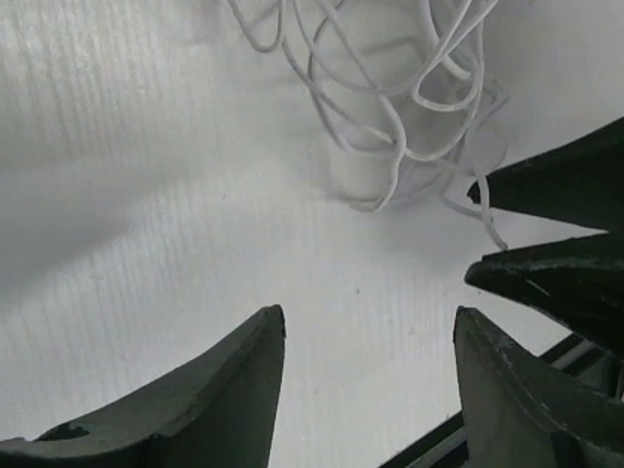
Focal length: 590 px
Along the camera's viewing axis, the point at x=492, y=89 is 25.1 cm out.
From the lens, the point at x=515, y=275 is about 19.2 cm away.
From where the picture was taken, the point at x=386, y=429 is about 27.6 cm away.
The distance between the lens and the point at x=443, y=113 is 23.6 cm.
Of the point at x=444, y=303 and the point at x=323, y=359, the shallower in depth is the point at x=323, y=359.
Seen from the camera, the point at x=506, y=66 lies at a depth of 25.2 cm.
